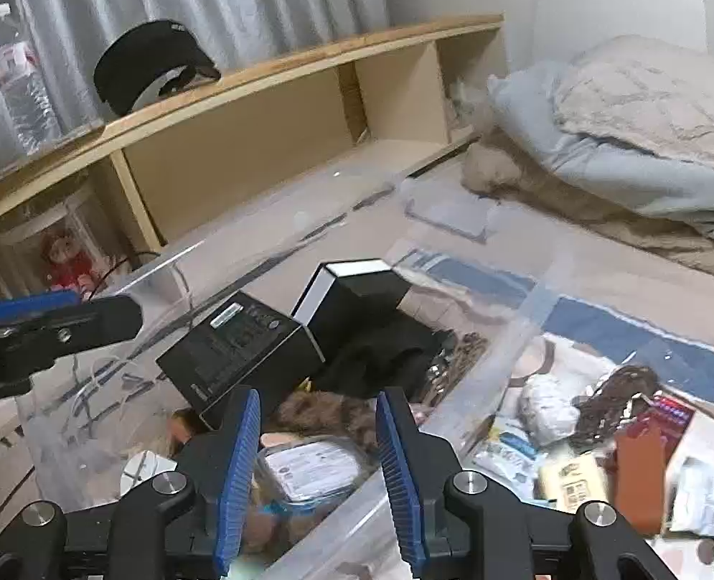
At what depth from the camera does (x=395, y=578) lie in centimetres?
30.2

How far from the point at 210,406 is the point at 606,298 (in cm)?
50.5

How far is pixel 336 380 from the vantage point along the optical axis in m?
0.382

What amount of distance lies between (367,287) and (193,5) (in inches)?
29.70

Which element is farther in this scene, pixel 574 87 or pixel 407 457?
pixel 574 87

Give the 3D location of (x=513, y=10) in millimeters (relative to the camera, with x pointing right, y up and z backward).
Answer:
(425, 724, -945)

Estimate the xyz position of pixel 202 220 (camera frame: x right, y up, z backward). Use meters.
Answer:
(-0.312, 0.141, -0.854)

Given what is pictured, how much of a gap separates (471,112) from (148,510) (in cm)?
117.7

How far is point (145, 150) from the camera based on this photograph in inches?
28.48

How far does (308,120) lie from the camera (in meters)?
0.975

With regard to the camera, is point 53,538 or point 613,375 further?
point 613,375

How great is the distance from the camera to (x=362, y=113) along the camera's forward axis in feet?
3.547

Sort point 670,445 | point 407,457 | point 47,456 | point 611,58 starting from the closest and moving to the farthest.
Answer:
1. point 407,457
2. point 47,456
3. point 670,445
4. point 611,58

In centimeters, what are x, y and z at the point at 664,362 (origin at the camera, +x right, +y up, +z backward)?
(34.4, -7.9, -40.3)

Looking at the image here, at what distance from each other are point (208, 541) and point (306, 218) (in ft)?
1.261

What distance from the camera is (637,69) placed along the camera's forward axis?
58.1 centimetres

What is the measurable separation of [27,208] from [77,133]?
0.143m

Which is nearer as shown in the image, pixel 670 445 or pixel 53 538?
pixel 53 538

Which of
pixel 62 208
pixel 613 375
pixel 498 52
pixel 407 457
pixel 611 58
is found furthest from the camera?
pixel 498 52

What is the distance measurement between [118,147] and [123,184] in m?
0.050

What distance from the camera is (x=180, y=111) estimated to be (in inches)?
20.75

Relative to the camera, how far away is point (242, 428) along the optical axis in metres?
0.099

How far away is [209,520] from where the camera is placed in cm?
6.9
